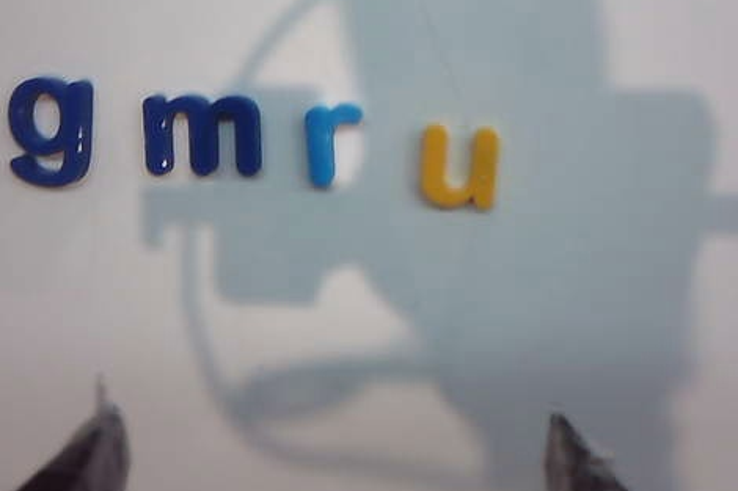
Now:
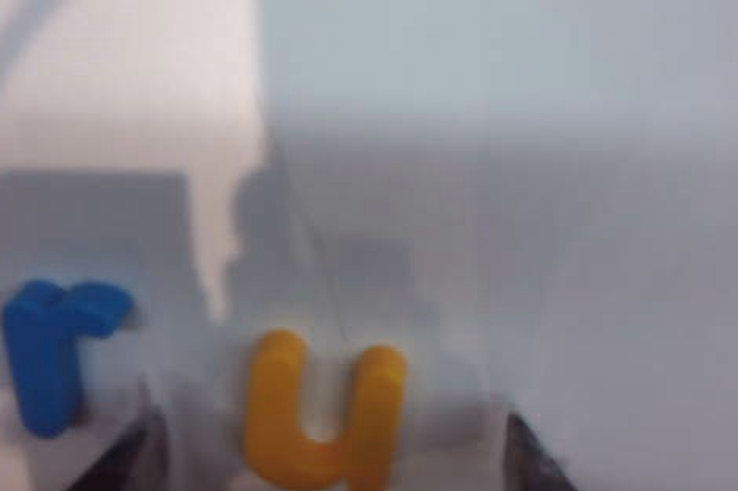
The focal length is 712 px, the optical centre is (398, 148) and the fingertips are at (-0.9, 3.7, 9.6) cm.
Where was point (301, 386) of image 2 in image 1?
[445, 154]
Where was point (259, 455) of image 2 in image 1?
[428, 185]
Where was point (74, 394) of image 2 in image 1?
[334, 164]
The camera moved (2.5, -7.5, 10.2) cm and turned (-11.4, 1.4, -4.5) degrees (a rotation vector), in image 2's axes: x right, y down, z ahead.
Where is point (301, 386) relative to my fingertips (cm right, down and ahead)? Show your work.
Match in image 1: (445, 154)
Lens distortion: small
Without the rotation = (445, 154) rotated by (11.4, -1.4, 4.5) degrees = (433, 14)
Parallax in y = 14 − 386 = -372 px
Pixels from centre = 14 − 148 = -134 px
Depth = (focal length × move down − pixels from centre × move ahead) ÷ parallax = (712 × (-7.5) − (-134) × 10.2) ÷ (-372) = (-5340 − (-1366.8)) ÷ (-372) = -3973.2 ÷ (-372) = 10.7 cm
Right of the camera = (x − centre x) × depth ÷ focal length = (301 − 398) × 10.7 ÷ 712 = -1.5 cm
Down from the camera = (y − centre y) × depth ÷ focal length = (386 − 148) × 10.7 ÷ 712 = 3.6 cm
Offset = (right, down, depth) − fingertips = (-1.5, 3.6, 10.7) − (-0.9, 3.7, 9.6) = (-0.6, -0.1, 1.1) cm
Between the fingers? maybe
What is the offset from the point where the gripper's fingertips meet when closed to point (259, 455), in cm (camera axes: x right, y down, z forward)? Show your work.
Match in image 1: (428, 185)
Lens distortion: small
Without the rotation = (428, 185) rotated by (11.4, -1.4, 4.5) degrees = (413, 44)
Parallax in y = 44 − 455 = -411 px
Pixels from centre = 44 − 148 = -104 px
Depth = (focal length × move down − pixels from centre × move ahead) ÷ parallax = (712 × (-7.5) − (-104) × 10.2) ÷ (-411) = (-5340 − (-1060.8)) ÷ (-411) = -4279.2 ÷ (-411) = 10.4 cm
Right of the camera = (x − centre x) × depth ÷ focal length = (259 − 398) × 10.4 ÷ 712 = -2.0 cm
Down from the camera = (y − centre y) × depth ÷ focal length = (455 − 148) × 10.4 ÷ 712 = 4.5 cm
Offset = (right, down, depth) − fingertips = (-2.0, 4.5, 10.4) − (-0.9, 3.7, 9.6) = (-1.1, 0.8, 0.8) cm
Between the fingers? maybe
